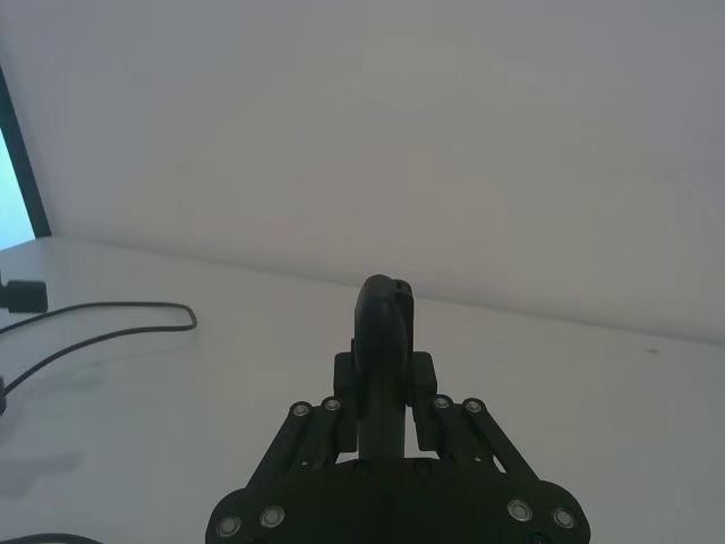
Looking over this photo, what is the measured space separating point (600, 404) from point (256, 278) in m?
0.44

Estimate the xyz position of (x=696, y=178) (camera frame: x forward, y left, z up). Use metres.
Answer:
(0.443, -0.333, 0.094)

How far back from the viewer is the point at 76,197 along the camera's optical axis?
722 millimetres

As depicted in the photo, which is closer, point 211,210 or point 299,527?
point 299,527

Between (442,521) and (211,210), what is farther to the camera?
(211,210)

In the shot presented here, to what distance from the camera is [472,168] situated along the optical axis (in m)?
0.51

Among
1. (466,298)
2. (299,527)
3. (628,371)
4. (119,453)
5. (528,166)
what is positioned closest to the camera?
(299,527)

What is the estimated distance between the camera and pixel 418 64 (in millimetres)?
477

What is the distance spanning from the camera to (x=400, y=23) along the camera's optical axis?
1.529 ft

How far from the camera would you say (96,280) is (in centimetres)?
59.0

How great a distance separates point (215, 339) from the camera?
0.47 metres

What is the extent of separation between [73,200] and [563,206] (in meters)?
0.74

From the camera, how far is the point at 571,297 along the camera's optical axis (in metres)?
0.54

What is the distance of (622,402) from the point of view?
1.285 ft

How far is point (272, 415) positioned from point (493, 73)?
39.7cm

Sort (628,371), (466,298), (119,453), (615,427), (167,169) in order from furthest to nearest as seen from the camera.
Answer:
(167,169) → (466,298) → (628,371) → (615,427) → (119,453)

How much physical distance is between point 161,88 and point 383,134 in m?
0.31

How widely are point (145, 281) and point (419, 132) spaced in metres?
0.40

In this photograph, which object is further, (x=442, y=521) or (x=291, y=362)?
(x=291, y=362)

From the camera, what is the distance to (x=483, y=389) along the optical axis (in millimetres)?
400

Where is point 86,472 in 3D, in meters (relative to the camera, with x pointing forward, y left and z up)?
(0.313, 0.198, -0.142)

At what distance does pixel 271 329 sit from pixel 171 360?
0.11m

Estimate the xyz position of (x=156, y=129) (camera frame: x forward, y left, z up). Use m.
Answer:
(0.617, 0.290, 0.199)
